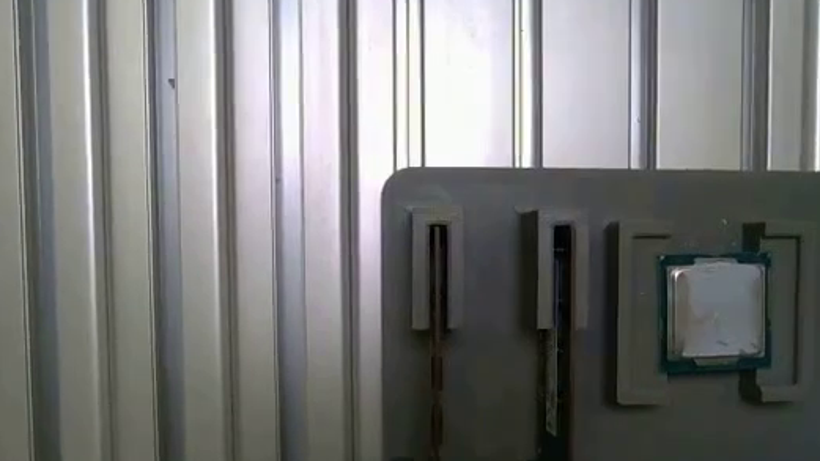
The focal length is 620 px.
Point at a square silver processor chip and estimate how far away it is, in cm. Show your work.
Pixel: (715, 291)
Opposite edges: (716, 258), (716, 364)
Size in pixels = 364 − 258 = 106 px
Physical size ≈ 3.3 cm
Distance = focal length × physical size ÷ size in pixels = 620 × 3.3 ÷ 106 = 19.3 cm
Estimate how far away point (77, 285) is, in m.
0.200
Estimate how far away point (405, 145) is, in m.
0.204
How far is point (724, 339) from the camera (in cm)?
19.3
